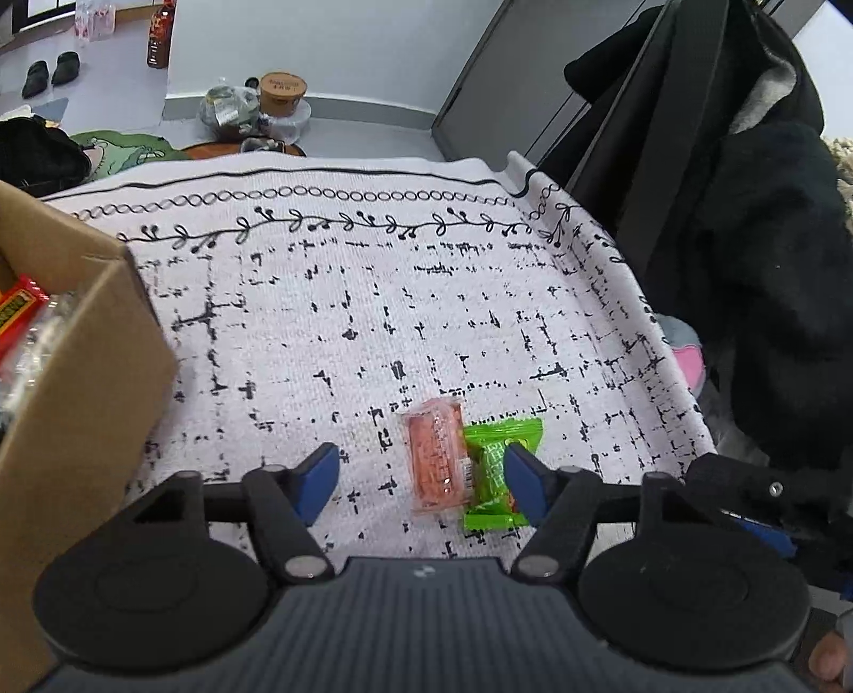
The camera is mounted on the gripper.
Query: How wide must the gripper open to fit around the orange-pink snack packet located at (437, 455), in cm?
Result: About 2.9 cm.
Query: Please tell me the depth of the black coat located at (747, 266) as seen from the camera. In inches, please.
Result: About 8.6 in.
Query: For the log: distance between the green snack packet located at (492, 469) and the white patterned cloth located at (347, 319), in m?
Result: About 0.114 m.
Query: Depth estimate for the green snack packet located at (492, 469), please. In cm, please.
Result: About 18.9 cm.
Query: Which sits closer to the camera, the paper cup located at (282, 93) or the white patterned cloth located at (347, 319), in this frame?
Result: The white patterned cloth.
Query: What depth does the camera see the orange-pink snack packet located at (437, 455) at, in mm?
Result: About 192 mm.
